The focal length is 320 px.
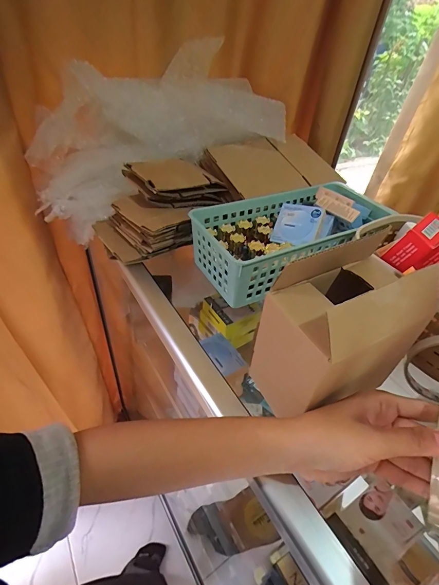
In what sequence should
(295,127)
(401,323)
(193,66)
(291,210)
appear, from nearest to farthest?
(401,323) < (291,210) < (193,66) < (295,127)

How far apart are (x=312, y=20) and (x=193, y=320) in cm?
69.2

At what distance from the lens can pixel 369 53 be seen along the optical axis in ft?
1.992

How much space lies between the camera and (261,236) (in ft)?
1.530

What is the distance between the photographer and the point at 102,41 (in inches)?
18.20

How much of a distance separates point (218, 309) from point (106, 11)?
47.6 cm

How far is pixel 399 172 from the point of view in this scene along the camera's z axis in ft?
3.113

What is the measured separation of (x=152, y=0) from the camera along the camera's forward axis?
1.737 ft

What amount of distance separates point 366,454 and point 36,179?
63.2cm

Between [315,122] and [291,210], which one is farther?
[315,122]

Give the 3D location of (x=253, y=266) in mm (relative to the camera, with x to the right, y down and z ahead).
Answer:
(41, -32, 382)

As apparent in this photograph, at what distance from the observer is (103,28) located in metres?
0.443

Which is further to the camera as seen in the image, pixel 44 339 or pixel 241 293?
pixel 44 339

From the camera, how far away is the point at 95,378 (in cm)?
94.2

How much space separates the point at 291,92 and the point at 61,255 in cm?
60.8

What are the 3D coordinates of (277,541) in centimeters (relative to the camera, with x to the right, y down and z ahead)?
(18.3, 78.3, 100.9)

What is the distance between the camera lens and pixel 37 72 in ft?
1.342

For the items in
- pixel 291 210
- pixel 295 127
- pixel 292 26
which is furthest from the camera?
pixel 295 127

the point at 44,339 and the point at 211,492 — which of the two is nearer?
the point at 44,339

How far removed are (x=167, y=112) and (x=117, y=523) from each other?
49.44 inches

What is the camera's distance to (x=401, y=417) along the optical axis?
0.832 ft

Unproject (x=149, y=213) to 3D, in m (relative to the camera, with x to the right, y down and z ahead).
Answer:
(-0.106, -0.119, 0.483)

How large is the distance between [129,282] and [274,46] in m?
0.550
